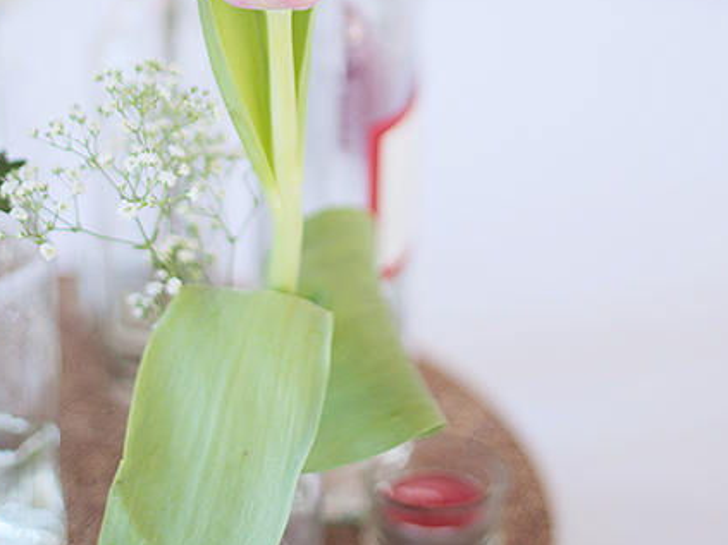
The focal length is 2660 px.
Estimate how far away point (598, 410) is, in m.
0.999
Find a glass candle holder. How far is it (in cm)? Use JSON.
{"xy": [436, 509], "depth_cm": 89.1}
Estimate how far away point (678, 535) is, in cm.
92.1
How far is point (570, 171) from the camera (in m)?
1.182
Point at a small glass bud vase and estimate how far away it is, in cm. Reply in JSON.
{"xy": [9, 410], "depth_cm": 86.3}
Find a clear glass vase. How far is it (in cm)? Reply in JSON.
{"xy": [362, 55], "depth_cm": 93.9}
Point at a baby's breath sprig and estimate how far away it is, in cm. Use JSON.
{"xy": [140, 177], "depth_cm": 78.5}
